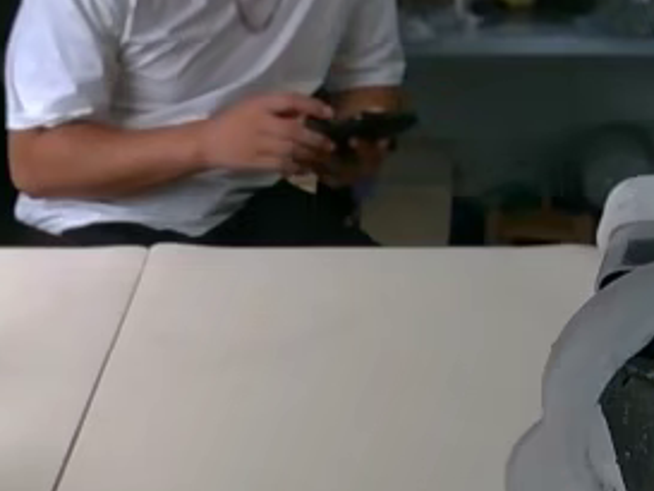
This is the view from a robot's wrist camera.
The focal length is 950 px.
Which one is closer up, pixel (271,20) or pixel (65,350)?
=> Pixel (65,350)
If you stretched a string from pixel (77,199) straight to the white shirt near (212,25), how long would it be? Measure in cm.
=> 26cm
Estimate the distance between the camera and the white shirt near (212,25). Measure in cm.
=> 110cm
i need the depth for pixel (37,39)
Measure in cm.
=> 106cm
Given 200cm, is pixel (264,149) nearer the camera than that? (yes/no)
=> Yes
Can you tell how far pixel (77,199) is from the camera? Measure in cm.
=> 113cm
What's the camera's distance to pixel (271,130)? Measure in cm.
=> 106cm
